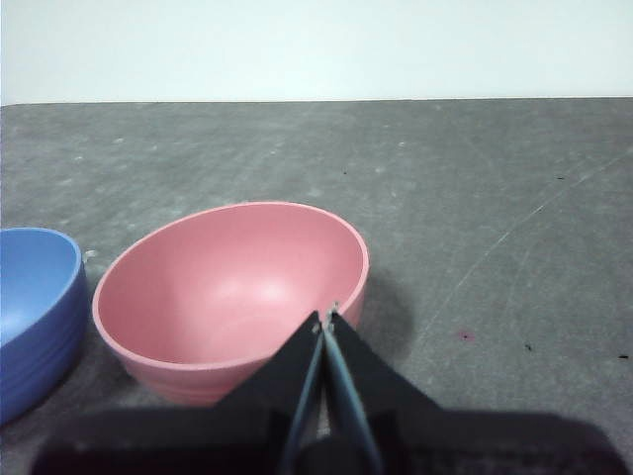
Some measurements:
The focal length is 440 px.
The distance between the lens and the surface at (532,160) is 50.7 cm.
In the comparison between the surface at (299,289) and the surface at (297,386), the closer to the camera is the surface at (297,386).
Between the surface at (143,98) and the surface at (521,275), the object deeper in the scene is the surface at (143,98).
The Euclidean distance from the surface at (299,289) to the surface at (521,275) measures 16.8 cm.
